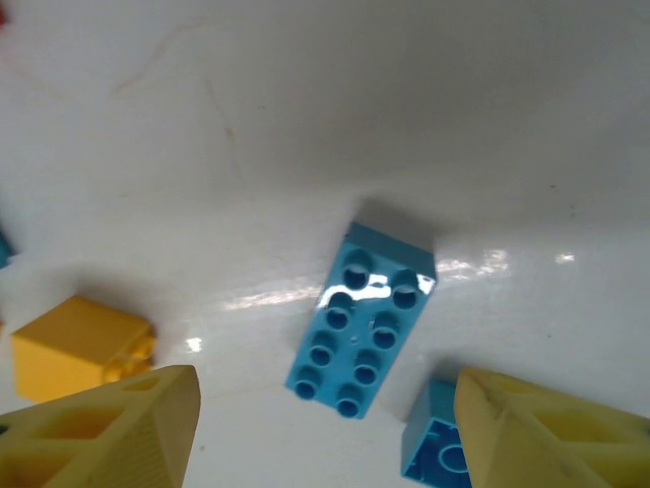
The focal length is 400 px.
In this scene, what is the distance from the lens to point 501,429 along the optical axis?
72 millimetres

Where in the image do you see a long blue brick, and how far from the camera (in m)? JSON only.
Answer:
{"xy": [363, 323], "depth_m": 0.131}

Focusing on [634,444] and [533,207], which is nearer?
[634,444]

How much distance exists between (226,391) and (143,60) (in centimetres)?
13.7

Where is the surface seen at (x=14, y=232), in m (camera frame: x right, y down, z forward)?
(-0.133, -0.005, 0.170)

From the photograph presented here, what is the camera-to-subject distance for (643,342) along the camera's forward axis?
133 millimetres

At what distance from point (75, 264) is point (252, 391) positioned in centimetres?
9.4

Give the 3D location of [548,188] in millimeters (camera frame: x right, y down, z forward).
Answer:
(69, -17, 121)

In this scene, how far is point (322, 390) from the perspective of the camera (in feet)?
0.471

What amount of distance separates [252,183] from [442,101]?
0.068 metres

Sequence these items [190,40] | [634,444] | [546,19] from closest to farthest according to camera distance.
[634,444] → [546,19] → [190,40]

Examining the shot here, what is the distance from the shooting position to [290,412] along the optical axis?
175 mm

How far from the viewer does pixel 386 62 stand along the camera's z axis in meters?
0.118

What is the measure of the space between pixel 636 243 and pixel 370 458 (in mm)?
133

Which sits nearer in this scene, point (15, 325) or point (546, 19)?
point (546, 19)

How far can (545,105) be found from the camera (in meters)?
0.114

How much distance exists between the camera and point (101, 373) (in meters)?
0.146

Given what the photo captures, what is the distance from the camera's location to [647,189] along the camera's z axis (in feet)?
0.381
